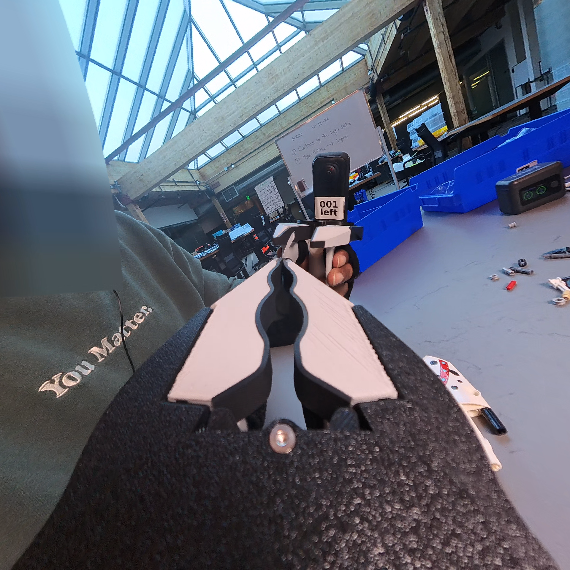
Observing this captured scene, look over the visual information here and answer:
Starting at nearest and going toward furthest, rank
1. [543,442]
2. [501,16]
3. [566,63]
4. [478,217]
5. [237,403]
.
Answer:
[237,403] < [543,442] < [478,217] < [566,63] < [501,16]

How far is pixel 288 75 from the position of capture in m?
4.720

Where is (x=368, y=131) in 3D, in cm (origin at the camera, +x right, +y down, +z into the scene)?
(78.7, -144.2, 224.4)

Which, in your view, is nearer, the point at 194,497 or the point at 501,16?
the point at 194,497

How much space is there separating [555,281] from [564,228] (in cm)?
14.9

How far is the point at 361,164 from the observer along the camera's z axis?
92.65 inches

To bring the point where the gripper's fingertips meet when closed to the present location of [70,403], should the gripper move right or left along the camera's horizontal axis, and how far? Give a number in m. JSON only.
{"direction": "left", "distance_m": 0.172}

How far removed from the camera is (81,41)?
14.402 feet

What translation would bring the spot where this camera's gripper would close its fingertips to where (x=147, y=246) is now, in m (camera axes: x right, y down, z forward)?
(-0.196, -0.040, 0.187)

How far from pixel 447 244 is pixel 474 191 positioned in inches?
7.31

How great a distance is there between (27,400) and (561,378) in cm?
38.3

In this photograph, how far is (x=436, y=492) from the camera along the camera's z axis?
44 millimetres

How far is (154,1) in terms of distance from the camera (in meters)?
4.993

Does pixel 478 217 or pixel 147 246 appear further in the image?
pixel 478 217

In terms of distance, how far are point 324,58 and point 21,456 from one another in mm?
6281

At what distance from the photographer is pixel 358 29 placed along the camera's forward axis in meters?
4.295

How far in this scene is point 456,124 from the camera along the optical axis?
176.92 inches

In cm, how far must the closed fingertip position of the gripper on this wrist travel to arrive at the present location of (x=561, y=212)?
47.0

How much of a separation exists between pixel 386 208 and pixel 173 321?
0.468 m

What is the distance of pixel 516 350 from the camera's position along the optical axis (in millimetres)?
200

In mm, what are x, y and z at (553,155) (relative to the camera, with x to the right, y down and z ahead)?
(549, -264, 489)

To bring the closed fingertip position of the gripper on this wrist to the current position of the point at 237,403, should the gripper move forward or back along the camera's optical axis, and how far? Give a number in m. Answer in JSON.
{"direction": "back", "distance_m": 0.085}

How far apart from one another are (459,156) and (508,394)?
737 millimetres

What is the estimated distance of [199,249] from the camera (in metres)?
4.193

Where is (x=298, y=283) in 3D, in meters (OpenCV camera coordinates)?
(0.006, -0.001, 0.111)

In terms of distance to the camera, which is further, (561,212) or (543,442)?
(561,212)

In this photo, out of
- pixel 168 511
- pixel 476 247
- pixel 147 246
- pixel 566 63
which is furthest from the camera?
pixel 566 63
